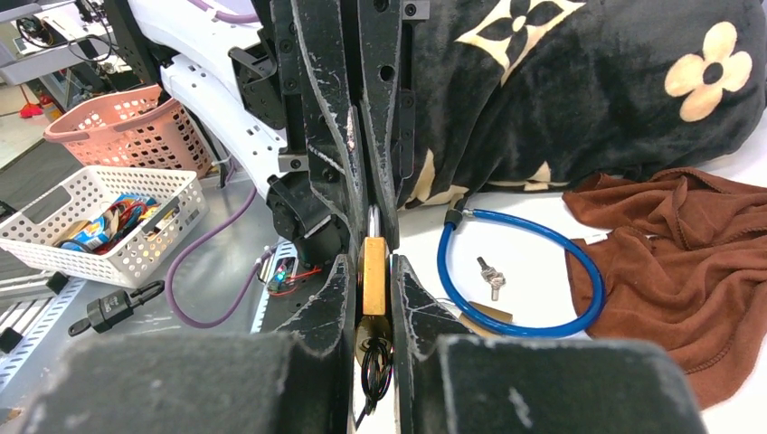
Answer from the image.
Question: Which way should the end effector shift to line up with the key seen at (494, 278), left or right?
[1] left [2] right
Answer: 2

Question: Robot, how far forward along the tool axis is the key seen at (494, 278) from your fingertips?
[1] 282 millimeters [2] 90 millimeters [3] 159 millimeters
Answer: 3

